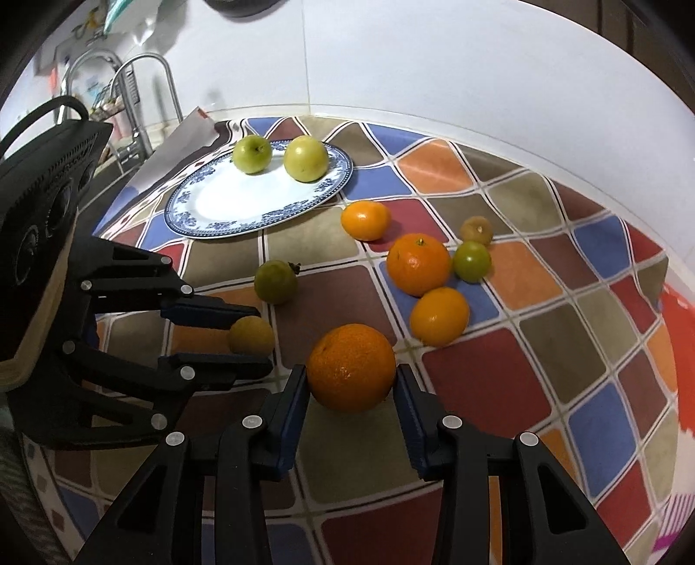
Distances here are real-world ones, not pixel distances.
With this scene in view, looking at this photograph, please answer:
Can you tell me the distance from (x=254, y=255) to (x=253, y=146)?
159mm

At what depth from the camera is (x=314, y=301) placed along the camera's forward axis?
173 millimetres

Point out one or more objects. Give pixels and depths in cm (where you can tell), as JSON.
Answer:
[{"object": "colourful checked cloth", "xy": [543, 348], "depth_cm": 14.6}, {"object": "plate", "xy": [226, 204], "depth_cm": 24.8}, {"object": "white wall", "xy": [435, 65]}, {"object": "faucet", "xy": [171, 83]}, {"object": "checkered tablecloth", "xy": [500, 374], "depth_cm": 13.8}, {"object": "orange", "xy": [352, 367], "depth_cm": 10.0}]

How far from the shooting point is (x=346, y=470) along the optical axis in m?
0.112

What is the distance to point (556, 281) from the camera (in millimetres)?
181

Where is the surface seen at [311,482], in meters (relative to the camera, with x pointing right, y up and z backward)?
(-0.019, -0.090, -0.108)

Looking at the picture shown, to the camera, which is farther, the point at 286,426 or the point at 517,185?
the point at 517,185

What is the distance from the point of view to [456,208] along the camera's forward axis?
0.239 m

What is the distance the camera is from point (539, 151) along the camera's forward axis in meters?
0.211

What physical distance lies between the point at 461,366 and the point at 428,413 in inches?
2.87

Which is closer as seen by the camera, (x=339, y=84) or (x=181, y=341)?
(x=181, y=341)

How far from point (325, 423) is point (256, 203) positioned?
0.213 meters

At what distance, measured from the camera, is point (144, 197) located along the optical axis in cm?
29.5

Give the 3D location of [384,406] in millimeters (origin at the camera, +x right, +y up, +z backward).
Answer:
(17, -56, -132)

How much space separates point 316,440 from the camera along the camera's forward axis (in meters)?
0.122

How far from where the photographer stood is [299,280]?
184 mm

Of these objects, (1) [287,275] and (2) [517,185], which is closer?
(1) [287,275]

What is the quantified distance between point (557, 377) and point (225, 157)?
0.442 meters
